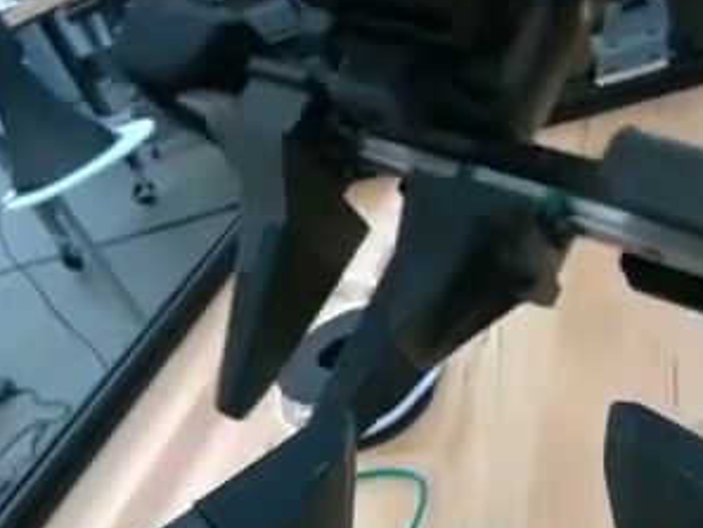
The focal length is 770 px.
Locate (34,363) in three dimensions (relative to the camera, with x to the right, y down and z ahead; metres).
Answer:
(-1.074, 0.344, 2.702)

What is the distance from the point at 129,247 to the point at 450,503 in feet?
10.57

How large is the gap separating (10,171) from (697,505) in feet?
6.52

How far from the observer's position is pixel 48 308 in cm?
311.5

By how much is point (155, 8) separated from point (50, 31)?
3.61 metres

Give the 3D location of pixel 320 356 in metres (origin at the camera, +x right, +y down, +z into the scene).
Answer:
(-0.014, 0.045, 0.370)

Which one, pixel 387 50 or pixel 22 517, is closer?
pixel 387 50

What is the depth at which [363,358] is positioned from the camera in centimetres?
18.4

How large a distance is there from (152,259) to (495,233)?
3.02m

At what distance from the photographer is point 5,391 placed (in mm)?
2588

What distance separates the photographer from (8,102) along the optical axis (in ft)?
5.79

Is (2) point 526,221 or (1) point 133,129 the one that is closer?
(2) point 526,221

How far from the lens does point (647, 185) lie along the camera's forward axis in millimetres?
154

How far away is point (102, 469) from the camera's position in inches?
17.16

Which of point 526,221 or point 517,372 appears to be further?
point 517,372

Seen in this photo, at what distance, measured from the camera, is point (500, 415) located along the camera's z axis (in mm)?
326

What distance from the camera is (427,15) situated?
0.16 m

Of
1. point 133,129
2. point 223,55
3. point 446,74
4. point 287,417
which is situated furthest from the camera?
point 133,129

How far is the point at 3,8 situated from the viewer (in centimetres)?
274.9

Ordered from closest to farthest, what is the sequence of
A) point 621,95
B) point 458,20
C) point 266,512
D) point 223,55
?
point 266,512 → point 458,20 → point 223,55 → point 621,95

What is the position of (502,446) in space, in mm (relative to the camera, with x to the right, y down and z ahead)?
(63, 75, 309)

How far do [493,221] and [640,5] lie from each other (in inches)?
19.13
